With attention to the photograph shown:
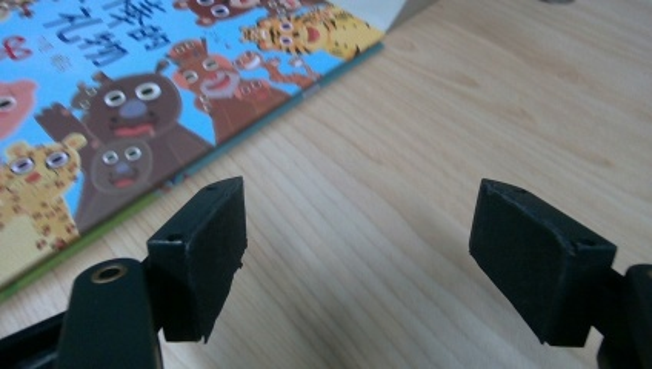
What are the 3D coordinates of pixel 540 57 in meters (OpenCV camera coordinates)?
(0.152, -0.089, 0.234)

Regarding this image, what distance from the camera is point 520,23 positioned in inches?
10.12

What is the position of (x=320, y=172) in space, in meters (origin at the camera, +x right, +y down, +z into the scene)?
(-0.002, -0.006, 0.167)

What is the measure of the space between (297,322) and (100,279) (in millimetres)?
80

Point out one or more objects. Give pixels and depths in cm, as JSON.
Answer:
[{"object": "book", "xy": [131, 100], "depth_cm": 17.1}]

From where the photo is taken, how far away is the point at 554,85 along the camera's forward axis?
0.218 meters

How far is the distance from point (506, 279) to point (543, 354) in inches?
2.90

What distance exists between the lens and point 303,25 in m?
0.222

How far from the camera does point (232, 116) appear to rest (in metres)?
0.172

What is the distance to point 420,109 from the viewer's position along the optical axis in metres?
0.197

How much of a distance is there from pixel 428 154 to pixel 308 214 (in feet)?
0.242

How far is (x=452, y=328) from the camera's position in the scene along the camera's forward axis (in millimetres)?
131

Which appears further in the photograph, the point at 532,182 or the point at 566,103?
the point at 566,103

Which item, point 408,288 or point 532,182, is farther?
point 532,182

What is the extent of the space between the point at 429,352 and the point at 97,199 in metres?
0.149

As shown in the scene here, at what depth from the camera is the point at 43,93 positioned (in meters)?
0.170

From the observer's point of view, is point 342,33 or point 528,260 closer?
point 528,260

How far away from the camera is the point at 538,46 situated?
241 mm
